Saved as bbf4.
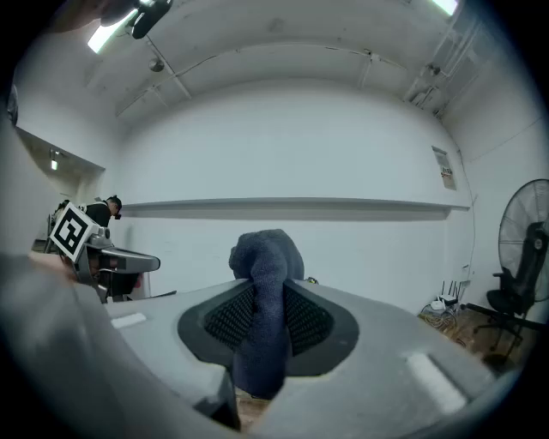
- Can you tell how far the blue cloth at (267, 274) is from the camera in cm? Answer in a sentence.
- From the lens, the blue cloth at (267, 274) is about 10 centimetres away.
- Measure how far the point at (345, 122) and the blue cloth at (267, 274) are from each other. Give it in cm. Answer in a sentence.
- The segment joining the point at (345, 122) and the blue cloth at (267, 274) has a length of 149 centimetres.
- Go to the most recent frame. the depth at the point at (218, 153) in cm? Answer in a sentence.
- By my estimate, the point at (218, 153) is 107 centimetres from the camera.
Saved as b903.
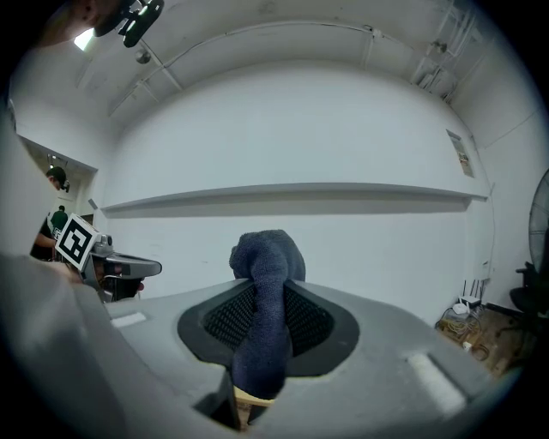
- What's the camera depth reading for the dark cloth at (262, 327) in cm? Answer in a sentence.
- Relative to the camera, the dark cloth at (262, 327) sits at a depth of 9 centimetres.
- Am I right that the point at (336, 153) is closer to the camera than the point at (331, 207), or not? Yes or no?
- Yes
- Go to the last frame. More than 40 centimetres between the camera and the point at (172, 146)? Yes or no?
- Yes
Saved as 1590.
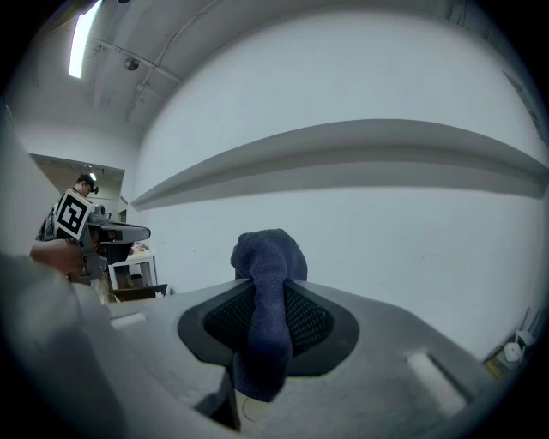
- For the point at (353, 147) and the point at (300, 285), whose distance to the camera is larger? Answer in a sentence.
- As for the point at (353, 147) and the point at (300, 285), the farther away is the point at (353, 147).
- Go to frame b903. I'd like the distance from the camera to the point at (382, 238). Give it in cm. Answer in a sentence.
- The point at (382, 238) sits 72 centimetres from the camera.
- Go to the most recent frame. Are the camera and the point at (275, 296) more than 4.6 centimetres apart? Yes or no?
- Yes
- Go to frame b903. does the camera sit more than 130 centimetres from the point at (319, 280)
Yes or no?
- No
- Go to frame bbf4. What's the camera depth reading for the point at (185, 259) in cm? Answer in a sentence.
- Seen from the camera, the point at (185, 259) lies at a depth of 115 centimetres.
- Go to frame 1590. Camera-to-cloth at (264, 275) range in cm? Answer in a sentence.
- The camera sees the cloth at (264, 275) at a depth of 10 centimetres.
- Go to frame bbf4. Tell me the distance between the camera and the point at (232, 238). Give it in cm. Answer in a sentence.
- The camera depth at the point at (232, 238) is 112 centimetres.
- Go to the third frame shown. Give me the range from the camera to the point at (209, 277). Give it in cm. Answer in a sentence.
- The point at (209, 277) is at a depth of 74 centimetres.
